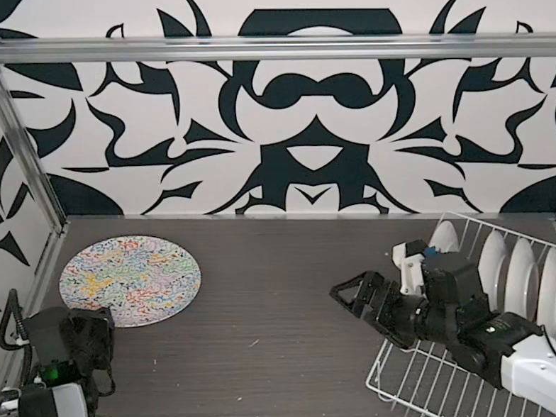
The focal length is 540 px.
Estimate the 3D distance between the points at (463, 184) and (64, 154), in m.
0.89
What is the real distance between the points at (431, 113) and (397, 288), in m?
0.51
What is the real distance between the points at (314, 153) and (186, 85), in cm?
30.0
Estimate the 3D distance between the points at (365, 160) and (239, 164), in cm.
27.7
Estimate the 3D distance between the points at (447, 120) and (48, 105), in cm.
80.0
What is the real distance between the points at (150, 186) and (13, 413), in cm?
78.3
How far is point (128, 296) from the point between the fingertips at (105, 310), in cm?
5.3
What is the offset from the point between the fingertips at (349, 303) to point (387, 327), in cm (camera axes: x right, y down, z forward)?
4.3, 2.7, -9.2
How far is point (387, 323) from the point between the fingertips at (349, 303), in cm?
10.6
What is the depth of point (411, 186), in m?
1.24
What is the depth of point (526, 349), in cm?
58.6
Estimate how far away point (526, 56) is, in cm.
99.9
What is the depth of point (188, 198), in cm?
125.1
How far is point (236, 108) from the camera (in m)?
1.09
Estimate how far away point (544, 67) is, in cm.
101.1
